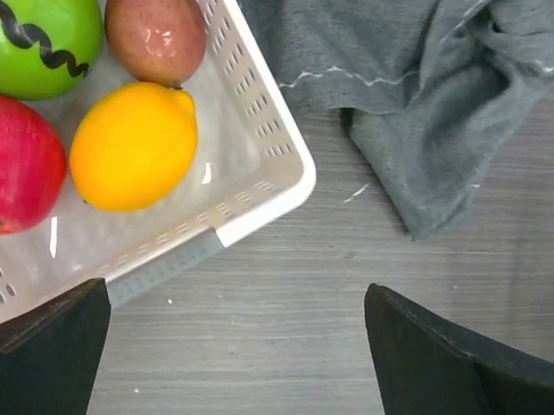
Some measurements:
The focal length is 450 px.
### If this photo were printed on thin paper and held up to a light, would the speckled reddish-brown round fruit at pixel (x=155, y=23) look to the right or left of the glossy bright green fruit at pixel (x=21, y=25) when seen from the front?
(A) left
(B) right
B

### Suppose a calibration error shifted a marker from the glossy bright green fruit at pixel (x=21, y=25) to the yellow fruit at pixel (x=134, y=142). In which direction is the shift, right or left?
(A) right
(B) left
A

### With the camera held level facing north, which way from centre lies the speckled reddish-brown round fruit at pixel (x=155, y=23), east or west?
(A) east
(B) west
B

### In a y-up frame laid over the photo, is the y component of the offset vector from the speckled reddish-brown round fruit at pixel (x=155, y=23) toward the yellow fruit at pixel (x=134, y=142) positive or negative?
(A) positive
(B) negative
B

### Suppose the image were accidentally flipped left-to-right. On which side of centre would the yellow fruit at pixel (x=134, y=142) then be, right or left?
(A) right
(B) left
A

